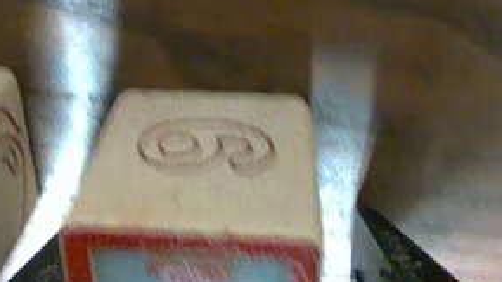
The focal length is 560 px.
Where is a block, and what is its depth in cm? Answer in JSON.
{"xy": [194, 229], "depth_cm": 6.2}
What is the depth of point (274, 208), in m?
0.065
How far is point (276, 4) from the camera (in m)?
0.080
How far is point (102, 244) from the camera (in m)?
0.064
